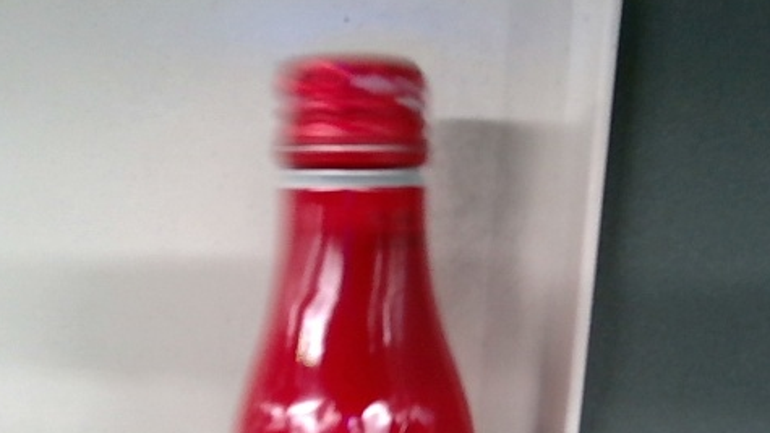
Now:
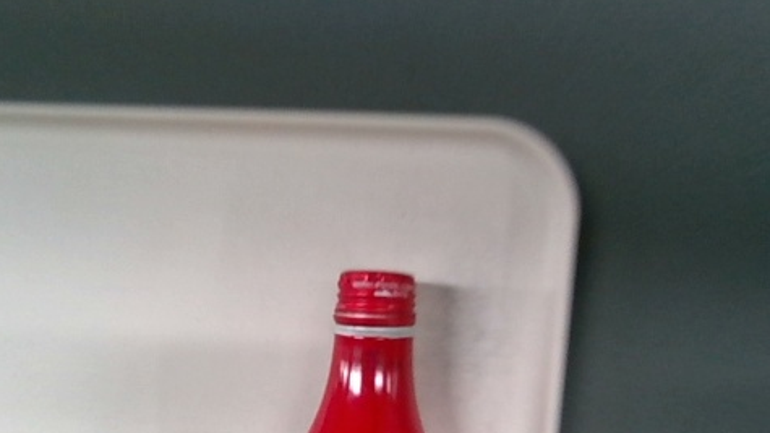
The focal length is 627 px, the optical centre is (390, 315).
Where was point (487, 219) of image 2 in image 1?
[474, 16]
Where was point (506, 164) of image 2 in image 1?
out of view
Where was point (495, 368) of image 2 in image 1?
[493, 252]
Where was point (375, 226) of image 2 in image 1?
[301, 40]
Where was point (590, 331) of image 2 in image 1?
[642, 187]
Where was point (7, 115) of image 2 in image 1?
out of view
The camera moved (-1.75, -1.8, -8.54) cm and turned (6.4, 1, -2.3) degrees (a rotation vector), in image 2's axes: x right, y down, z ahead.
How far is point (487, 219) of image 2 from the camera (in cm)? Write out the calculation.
Same point in image 1: (474, 16)
Lens distortion: small
With the camera's turn undone = (474, 16) rotated by (-6.4, -1, 2.3) degrees = (469, 102)
Disparity in y = 102 - 219 = -117 px
Pixels from centre = 102 - 315 = -213 px
Depth = (focal length * move down - pixels from centre * move ahead) / disparity = (627 * (-1.8) - (-213) * (-8.54)) / (-117) = (-1128.6 - 1819.02) / (-117) = -2947.62 / (-117) = 25.2 cm
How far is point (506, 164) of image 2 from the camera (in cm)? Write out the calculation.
Same point in image 1: out of view, so can't triangulate
Estimated depth ≈ 24.8 cm
